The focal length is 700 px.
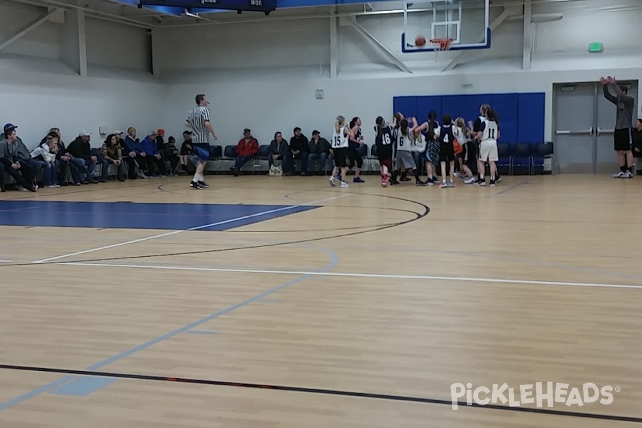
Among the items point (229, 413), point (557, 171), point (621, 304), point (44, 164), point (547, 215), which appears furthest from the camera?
point (557, 171)

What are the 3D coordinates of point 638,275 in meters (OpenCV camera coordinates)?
(2.30, 0.44, 5.04)

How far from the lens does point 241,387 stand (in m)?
2.89

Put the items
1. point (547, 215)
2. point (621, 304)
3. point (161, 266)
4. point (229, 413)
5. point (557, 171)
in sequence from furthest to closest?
point (557, 171), point (547, 215), point (161, 266), point (621, 304), point (229, 413)

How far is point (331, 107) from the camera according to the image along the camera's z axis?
1941 cm

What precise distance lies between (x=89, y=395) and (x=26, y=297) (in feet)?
6.85

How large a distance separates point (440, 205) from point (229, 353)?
7.23 metres

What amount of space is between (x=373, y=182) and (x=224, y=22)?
8.04 metres

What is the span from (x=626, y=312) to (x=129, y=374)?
9.00 ft

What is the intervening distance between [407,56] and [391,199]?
28.2ft

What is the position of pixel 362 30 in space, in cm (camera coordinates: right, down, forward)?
(114, -499, 1895)

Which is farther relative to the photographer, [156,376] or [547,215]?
[547,215]

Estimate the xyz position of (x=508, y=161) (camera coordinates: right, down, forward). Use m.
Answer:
(4.79, -1.33, 17.78)

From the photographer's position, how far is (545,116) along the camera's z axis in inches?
695

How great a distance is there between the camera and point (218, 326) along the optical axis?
385cm

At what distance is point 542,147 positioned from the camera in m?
17.3

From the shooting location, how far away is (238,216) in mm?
9188

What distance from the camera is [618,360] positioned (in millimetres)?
3141

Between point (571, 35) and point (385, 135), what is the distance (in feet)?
23.0

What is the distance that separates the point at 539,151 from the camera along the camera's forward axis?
17.3m

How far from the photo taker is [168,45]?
21047mm

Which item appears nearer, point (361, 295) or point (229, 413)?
point (229, 413)

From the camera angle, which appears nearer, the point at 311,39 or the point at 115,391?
the point at 115,391
